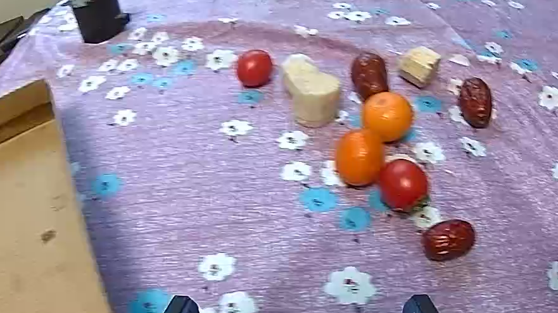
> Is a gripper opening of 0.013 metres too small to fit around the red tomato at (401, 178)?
yes
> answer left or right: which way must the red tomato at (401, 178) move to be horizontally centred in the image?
left
